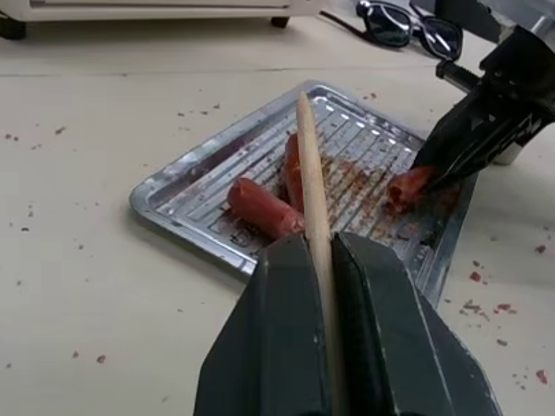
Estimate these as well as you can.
Query: From where this photo was taken, how far away is the spot at <219, 360>, in centimeters? Return JSON.
Result: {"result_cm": 6.8}
Query: How far apart are the wooden skewer near <314, 196> and the spot at <317, 189> in real space, point to point, in centimeters? Return JSON.
Result: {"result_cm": 0.5}
Query: Kindly provide the distance between the spot at <536, 387> and the spot at <217, 281>. Report lengths in centimeters. Return JSON.
Result: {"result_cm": 14.6}
Query: How far is the spot at <536, 387> from where the picture was taken, in centimeters? Return JSON.
Result: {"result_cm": 22.9}
Query: Between the wooden skewer near <314, 196> and the spot at <380, 294>, which is further from where the shot was taken? Return JSON.
Result: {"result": "wooden skewer near <314, 196>"}
Query: Figure out whether the spot at <217, 281> or the spot at <541, 115> is nearer the camera. Return JSON.
Result: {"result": "spot at <217, 281>"}
Query: So how far away from us is the spot at <317, 189> in this picture, in centimeters? Return JSON.
Result: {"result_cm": 12.1}
Query: What distance is the spot at <480, 216> from the camera at, in centimeters? Return JSON.
Result: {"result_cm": 34.2}
